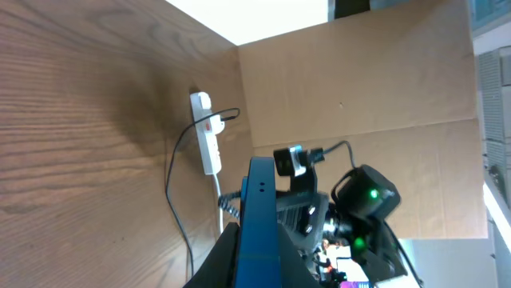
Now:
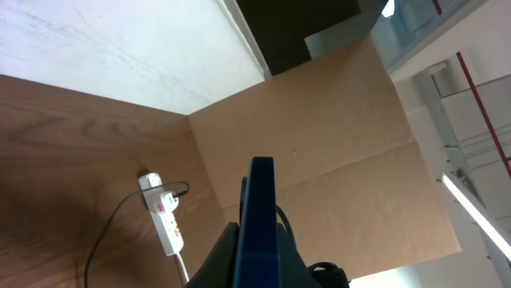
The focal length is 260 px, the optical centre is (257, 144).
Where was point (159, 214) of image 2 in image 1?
[205, 132]
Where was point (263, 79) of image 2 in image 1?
[326, 20]
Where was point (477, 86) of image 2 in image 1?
out of view
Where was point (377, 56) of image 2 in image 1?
[464, 14]
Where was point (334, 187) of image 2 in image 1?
[373, 149]
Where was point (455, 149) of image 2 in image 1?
[498, 144]
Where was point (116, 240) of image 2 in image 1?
[167, 146]
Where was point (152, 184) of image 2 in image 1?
[203, 103]
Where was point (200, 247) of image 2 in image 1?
[232, 176]
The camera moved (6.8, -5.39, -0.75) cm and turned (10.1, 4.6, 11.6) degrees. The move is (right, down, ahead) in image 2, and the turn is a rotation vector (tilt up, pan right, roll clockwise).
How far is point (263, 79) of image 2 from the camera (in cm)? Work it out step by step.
Same point in image 1: (326, 20)
Lens distortion: small
Without the rotation = (326, 20) rotated by (-10.1, -4.6, -11.6) degrees = (281, 65)
Shift in x = 281 - 263 = 18 px
Pixels from centre = 281 - 257 = 24 px
Depth = (focal length * move right - pixels from centre * move ahead) / shift = (260 * 6.8 - 24 * (-0.75)) / 18 = (1768 - (-18)) / 18 = 1786 / 18 = 99.2 cm
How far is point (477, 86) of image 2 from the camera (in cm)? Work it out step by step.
Same point in image 1: out of view, so can't triangulate
Depth by eye ~ 269.3 cm
